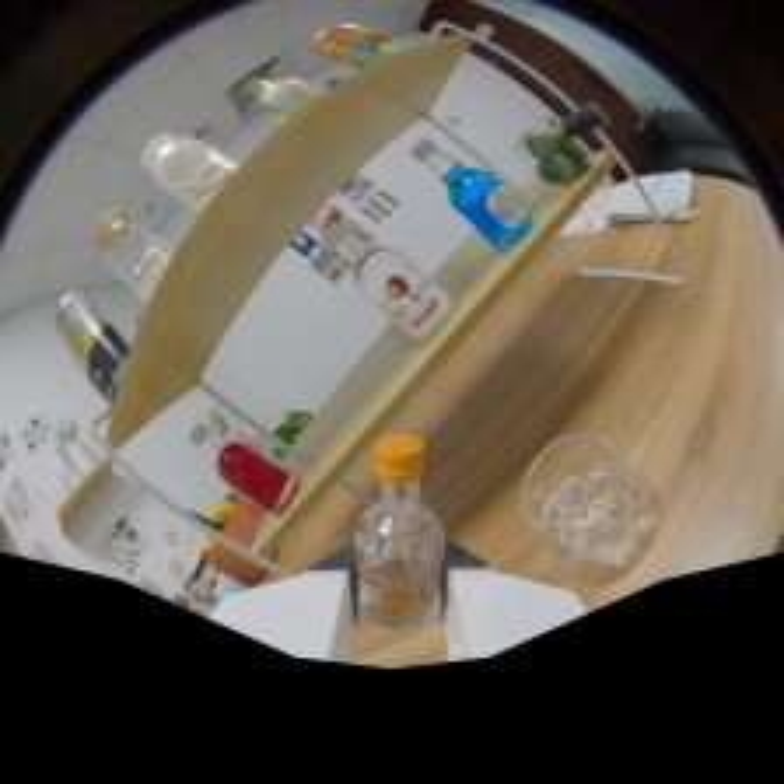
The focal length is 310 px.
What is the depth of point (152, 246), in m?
0.165
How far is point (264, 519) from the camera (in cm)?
26.6
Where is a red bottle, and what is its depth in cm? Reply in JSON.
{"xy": [250, 474], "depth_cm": 21.3}
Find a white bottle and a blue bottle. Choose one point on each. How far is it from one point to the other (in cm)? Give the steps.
White bottle: pixel (386, 278), depth ≈ 17.7 cm
Blue bottle: pixel (477, 194), depth ≈ 16.4 cm
Difference across the image ≈ 8.5 cm
Depth difference = 17.7 - 16.4 = 1.3 cm
Total distance = √(difference across the image² + depth difference²) = √(8.5² + 1.3²) = 8.6 cm
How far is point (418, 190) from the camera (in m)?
1.713
